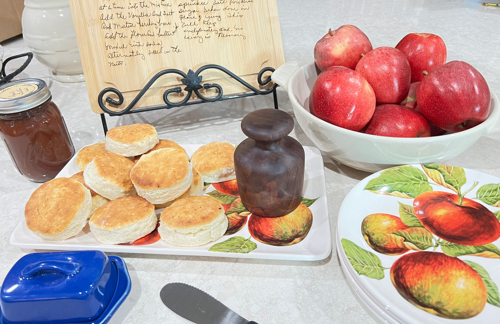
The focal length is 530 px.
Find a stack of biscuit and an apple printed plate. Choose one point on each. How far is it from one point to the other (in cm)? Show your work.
Stack of biscuit: at (135, 191), depth ≈ 62.4 cm
Apple printed plate: at (240, 229), depth ≈ 58.6 cm
Offset across the image ≈ 12.9 cm
Depth offset = 62.4 - 58.6 = 3.8 cm
Straight-line distance = √(offset across the image² + depth offset²) = √(12.9² + 3.8²) = 13.4 cm
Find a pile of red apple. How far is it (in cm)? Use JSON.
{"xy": [396, 86], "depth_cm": 65.2}
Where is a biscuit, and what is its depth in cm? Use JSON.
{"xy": [193, 221], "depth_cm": 55.1}
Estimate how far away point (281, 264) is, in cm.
56.2
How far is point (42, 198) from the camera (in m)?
0.59
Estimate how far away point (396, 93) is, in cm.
65.7
